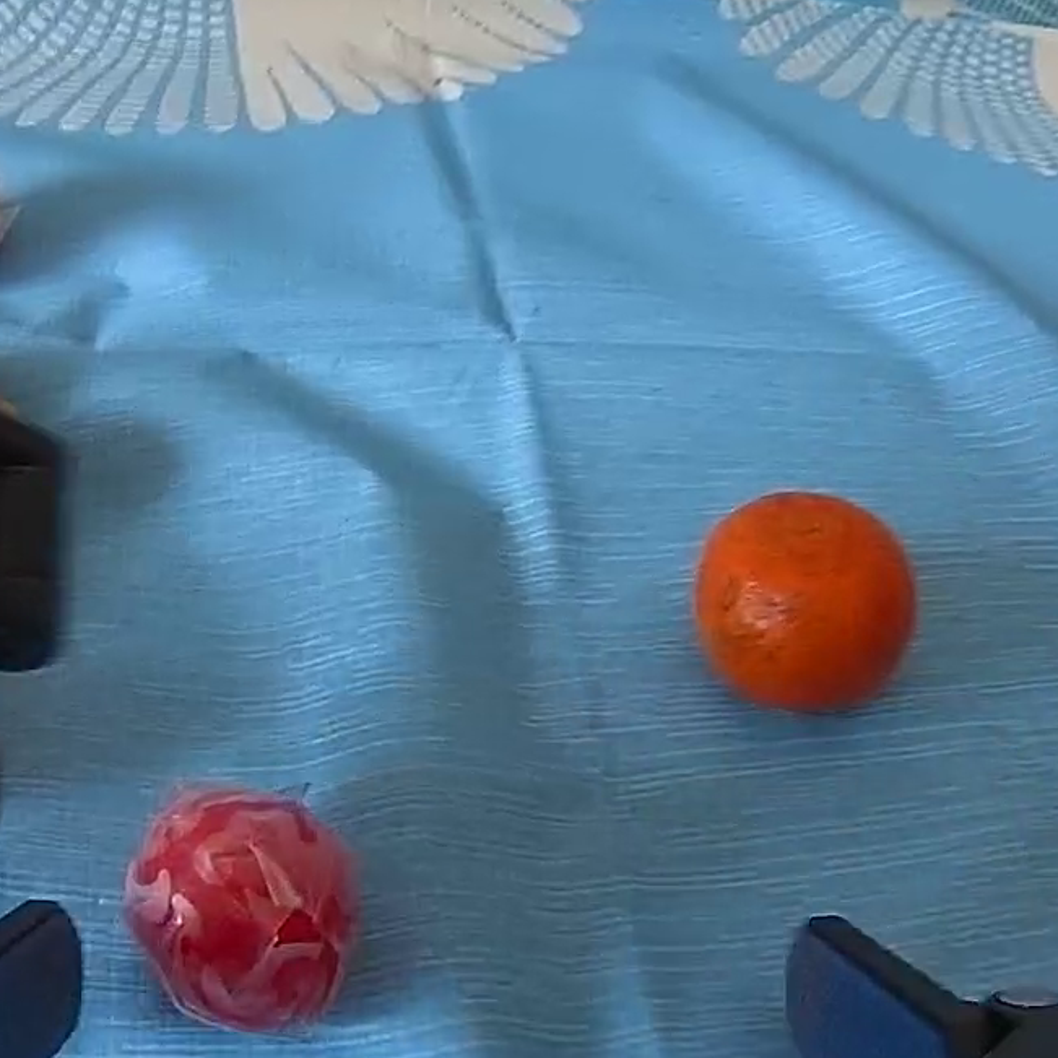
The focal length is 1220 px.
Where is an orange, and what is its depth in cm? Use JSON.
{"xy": [805, 600], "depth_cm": 18.3}
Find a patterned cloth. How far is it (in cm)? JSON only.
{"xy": [610, 234], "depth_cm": 29.1}
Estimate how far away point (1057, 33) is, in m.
0.424
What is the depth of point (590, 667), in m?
0.201
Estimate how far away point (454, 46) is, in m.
0.365
